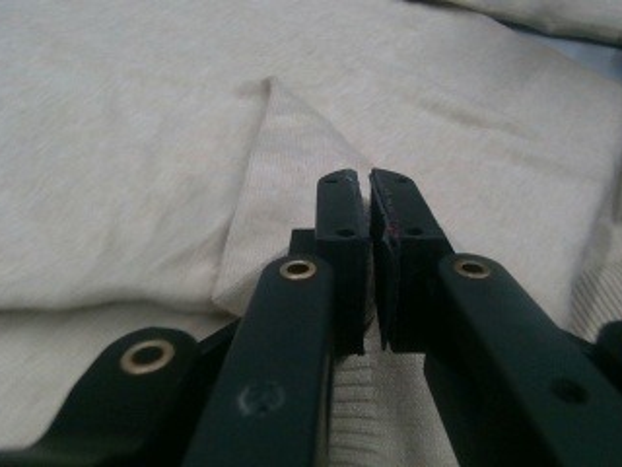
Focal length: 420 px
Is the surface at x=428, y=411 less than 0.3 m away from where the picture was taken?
Yes
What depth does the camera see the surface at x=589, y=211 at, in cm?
19.9 cm
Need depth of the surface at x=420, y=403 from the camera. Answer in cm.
12.5 cm
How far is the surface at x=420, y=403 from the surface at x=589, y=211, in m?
0.144 m
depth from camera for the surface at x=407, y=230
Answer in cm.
8.9 cm
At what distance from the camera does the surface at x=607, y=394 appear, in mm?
50 mm
